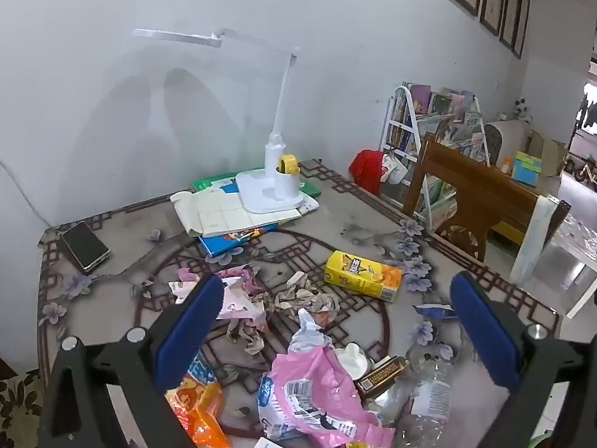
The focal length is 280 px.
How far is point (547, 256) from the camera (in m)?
1.84
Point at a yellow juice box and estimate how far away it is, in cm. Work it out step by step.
Location: (363, 275)
Opposite edges: (325, 265), (399, 287)
Apparent size = sqrt((399 - 325)^2 + (287 - 265)^2) = 77 px
Physical size: about 13.4 cm
Distance = focal length * physical size / apparent size = 280 * 13.4 / 77 = 48.7 cm
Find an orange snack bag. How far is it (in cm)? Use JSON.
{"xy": [199, 409], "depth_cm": 21.8}
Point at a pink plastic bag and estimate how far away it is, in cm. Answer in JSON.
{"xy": [312, 391], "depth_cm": 22.7}
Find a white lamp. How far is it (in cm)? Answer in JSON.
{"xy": [274, 183], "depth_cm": 64.2}
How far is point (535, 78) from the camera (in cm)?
257.2
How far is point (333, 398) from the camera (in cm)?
23.2
